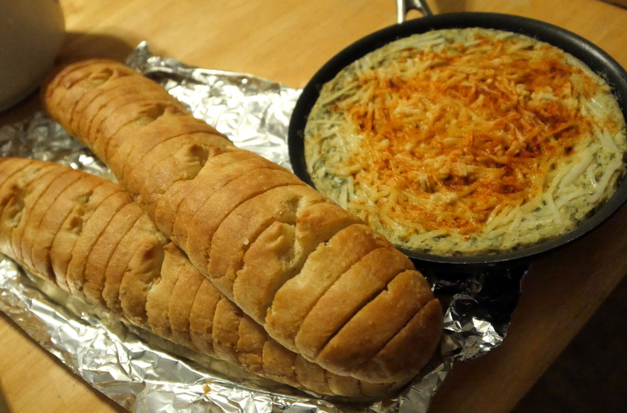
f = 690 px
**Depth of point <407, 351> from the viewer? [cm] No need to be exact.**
The camera is 47 cm from point <407, 351>.

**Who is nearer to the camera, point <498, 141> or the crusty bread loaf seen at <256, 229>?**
The crusty bread loaf seen at <256, 229> is in front.

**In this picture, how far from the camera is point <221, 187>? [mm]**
It's about 525 mm away.

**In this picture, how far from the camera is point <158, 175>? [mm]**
It's 559 mm away.

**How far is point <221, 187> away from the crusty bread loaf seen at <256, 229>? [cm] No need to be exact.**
I'd say 5 cm.

